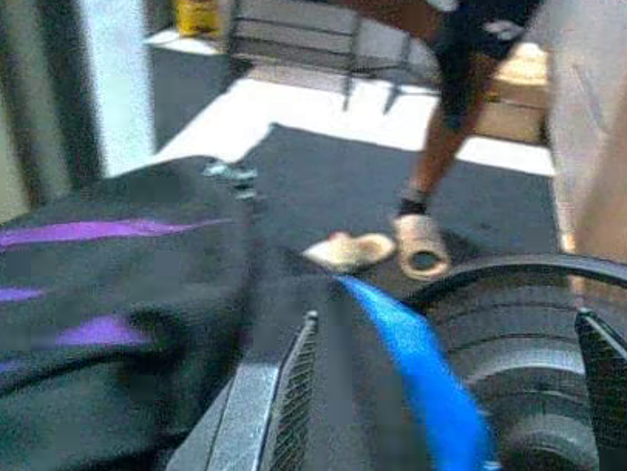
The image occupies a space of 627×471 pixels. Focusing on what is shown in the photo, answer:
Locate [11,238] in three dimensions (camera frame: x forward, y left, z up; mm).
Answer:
(236, 107, -1)

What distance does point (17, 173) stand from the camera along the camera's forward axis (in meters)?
1.045

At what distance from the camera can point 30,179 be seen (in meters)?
1.055

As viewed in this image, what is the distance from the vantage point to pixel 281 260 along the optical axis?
0.765 feet

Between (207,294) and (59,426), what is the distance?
52mm

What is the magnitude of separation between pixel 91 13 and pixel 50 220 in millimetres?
942

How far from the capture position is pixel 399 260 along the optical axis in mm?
1318

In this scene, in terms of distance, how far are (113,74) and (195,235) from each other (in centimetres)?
103.5

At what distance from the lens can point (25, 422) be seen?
0.134 m

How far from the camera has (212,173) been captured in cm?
27.3

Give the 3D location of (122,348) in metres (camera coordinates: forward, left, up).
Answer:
(0.146, 0.042, -0.025)

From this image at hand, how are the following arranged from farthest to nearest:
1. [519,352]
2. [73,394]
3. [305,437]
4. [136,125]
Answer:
[136,125], [519,352], [73,394], [305,437]

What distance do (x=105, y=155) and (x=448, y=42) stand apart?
2.139 ft

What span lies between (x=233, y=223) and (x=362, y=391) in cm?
8.1

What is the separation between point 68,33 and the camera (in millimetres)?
1038

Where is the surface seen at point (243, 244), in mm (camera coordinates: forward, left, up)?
(220, 24, -3)

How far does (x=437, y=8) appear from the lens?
105.7 cm

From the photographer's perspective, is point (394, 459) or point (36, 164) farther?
point (36, 164)

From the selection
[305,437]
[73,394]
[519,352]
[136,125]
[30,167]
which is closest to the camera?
[305,437]

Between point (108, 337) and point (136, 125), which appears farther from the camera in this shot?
point (136, 125)

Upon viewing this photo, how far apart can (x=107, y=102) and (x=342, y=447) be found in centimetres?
111.1

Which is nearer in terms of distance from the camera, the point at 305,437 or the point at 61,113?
the point at 305,437

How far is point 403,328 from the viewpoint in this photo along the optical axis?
0.880 ft
